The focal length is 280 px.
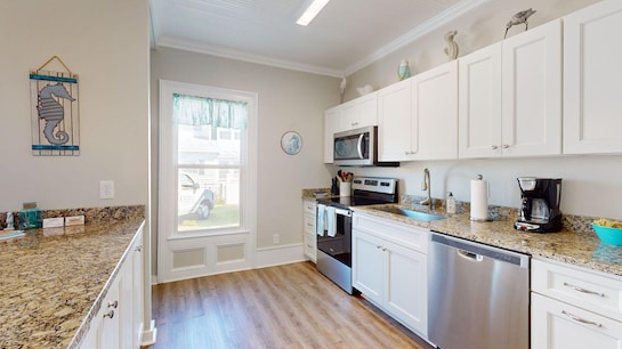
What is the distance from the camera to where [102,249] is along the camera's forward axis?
4.39 feet

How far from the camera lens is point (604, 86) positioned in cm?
144

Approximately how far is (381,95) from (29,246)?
2.89 m

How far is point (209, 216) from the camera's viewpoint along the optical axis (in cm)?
347

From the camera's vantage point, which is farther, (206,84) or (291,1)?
(206,84)

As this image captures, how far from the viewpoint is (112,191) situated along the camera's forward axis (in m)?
1.96

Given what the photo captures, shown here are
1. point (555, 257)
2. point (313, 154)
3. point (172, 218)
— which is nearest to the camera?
point (555, 257)

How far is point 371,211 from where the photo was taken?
261cm

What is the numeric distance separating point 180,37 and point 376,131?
2.40 metres

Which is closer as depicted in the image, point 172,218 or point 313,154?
point 172,218

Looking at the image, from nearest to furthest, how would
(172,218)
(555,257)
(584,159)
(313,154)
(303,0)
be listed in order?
(555,257), (584,159), (303,0), (172,218), (313,154)

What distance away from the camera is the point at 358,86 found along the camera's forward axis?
3.83 metres

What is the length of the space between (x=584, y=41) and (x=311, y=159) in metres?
2.91

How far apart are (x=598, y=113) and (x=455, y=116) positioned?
82 cm

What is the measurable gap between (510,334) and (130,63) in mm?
2892

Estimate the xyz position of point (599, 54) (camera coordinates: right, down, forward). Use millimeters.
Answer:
(1496, -626, 1450)

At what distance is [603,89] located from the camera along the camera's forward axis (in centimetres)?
145

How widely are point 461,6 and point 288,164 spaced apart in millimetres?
2525

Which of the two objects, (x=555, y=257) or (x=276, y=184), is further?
(x=276, y=184)

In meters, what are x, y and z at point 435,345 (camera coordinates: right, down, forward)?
(0.86, 1.18, 1.97)

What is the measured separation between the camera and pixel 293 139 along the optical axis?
3.84 metres

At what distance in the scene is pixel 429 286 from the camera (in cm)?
199

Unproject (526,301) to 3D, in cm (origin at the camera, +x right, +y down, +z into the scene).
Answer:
(109, 64, 145)
